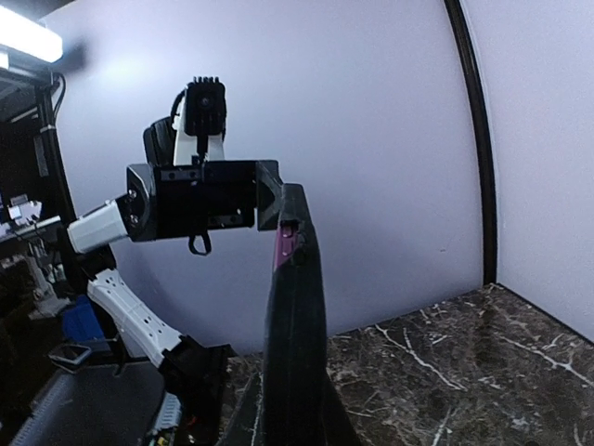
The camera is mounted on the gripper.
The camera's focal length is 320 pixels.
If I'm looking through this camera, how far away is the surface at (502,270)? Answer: Approx. 71.6 centimetres
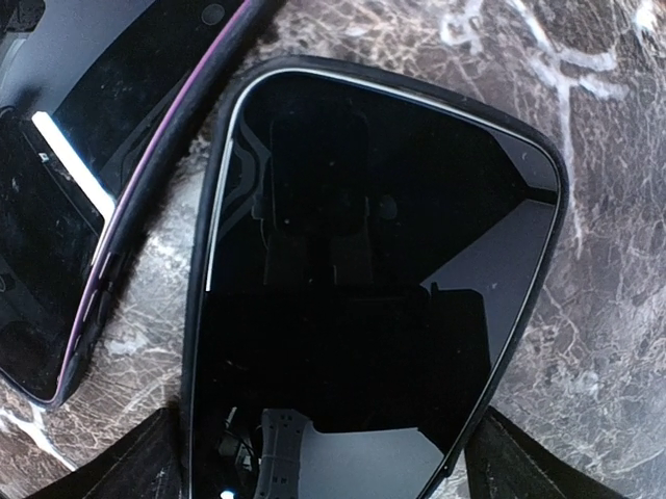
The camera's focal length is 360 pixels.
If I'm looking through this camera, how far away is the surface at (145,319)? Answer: Approx. 8.5 centimetres
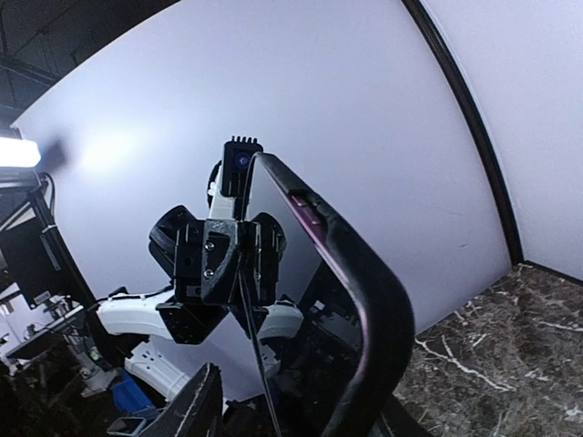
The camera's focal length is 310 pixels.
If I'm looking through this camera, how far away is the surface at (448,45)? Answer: Approx. 58.1 centimetres
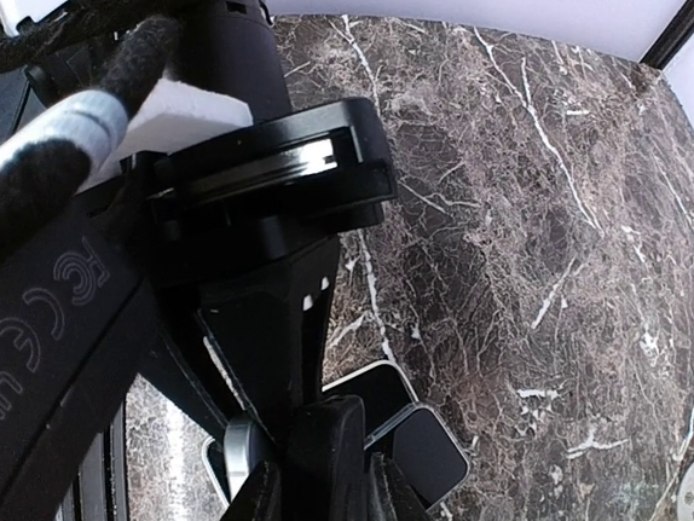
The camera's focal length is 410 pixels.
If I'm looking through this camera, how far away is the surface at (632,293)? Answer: Approx. 33.7 centimetres
